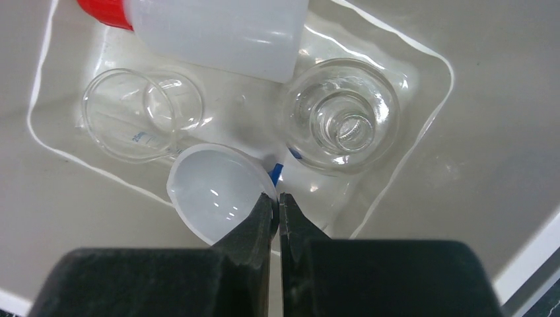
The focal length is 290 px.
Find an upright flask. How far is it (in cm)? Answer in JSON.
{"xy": [343, 122], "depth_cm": 18.0}
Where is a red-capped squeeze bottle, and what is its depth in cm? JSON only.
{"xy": [212, 26], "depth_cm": 17.4}
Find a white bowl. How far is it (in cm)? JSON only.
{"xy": [214, 191], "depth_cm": 16.1}
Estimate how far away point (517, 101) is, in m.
0.13
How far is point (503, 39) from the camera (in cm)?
12.8
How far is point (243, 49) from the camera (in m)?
0.18
